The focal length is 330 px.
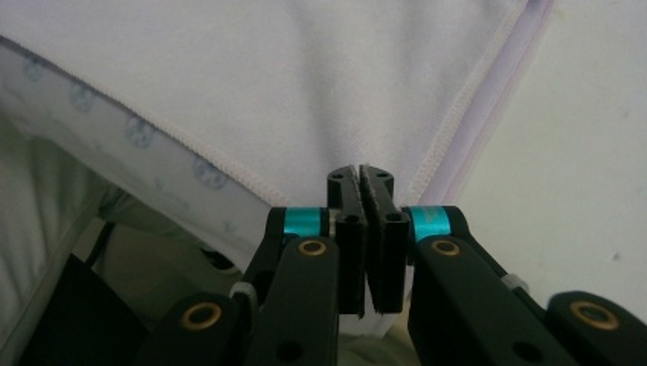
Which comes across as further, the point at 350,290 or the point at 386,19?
the point at 386,19

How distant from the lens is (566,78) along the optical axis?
0.176m

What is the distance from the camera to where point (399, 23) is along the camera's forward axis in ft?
0.590

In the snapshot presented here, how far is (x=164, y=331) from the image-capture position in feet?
0.169

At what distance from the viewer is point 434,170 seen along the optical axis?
0.126m

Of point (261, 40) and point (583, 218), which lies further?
point (261, 40)

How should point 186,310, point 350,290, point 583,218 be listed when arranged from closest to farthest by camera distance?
1. point 186,310
2. point 350,290
3. point 583,218

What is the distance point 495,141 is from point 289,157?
0.098 m

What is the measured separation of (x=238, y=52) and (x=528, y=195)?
0.509 feet

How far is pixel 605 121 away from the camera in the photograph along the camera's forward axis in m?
0.159

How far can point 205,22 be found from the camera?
191 millimetres

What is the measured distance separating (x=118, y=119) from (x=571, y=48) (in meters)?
0.247

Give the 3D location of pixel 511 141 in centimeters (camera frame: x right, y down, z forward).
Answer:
(8.9, -2.0, 15.6)

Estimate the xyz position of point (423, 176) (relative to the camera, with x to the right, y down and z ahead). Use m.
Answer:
(0.037, -0.002, 0.124)

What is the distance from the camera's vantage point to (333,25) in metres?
0.178

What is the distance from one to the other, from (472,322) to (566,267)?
0.100 meters

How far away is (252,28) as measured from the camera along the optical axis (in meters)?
0.183

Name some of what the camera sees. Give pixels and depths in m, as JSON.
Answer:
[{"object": "cloth", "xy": [290, 84], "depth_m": 0.163}]
